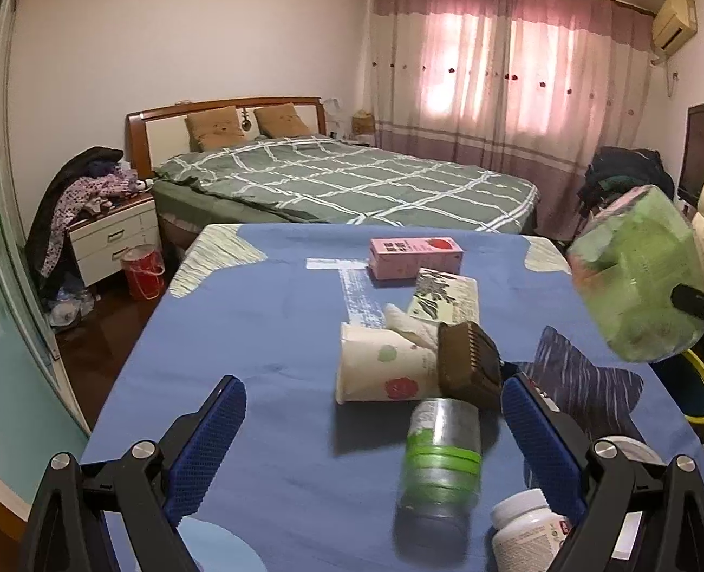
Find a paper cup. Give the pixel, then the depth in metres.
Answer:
[384,370], 0.236 metres

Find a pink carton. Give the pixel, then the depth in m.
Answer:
(416, 257), 0.434 m

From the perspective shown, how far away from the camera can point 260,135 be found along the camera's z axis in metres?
2.509

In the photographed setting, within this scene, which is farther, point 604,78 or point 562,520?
point 604,78

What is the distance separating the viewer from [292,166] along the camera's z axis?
1978mm

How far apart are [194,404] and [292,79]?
320.3 centimetres

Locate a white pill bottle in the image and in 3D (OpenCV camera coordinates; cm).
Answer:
(527, 535), at (9.6, 14.1, 12.7)

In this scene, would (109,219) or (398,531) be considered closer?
(398,531)

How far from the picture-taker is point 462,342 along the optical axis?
0.788ft

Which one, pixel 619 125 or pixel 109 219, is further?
pixel 619 125

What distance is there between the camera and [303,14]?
7.882 ft

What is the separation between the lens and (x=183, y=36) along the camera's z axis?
171.3cm

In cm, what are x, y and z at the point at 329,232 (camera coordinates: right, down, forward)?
(-3.6, -8.6, 52.8)

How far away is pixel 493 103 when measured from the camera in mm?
2622

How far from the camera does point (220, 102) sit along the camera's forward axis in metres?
2.188

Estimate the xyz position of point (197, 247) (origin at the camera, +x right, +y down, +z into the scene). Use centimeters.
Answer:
(-24.1, -6.0, 47.9)

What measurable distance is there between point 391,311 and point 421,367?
58 mm

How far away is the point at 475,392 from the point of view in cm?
21.6

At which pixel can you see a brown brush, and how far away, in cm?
[468, 359], 22.7 cm

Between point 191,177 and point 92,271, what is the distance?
0.817 metres

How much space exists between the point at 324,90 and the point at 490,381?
353.7cm
